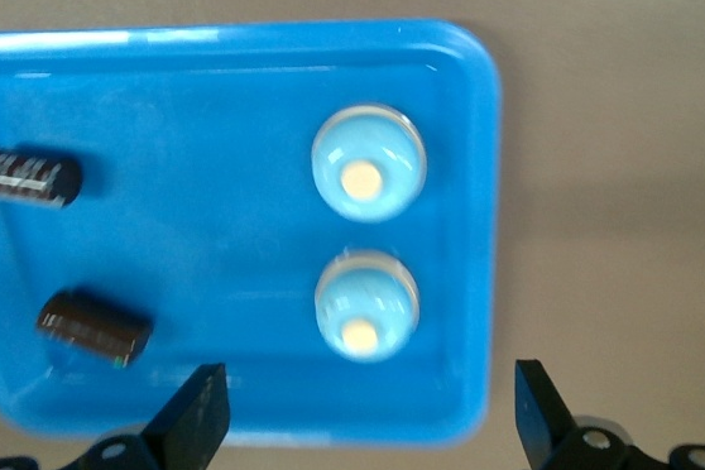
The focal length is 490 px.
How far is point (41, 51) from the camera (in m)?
0.25
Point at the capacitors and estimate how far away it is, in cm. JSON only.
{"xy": [36, 174], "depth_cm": 27.8}
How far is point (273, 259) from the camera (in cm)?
31.4
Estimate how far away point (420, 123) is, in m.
0.28
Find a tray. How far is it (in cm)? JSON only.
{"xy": [222, 101], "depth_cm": 28.1}
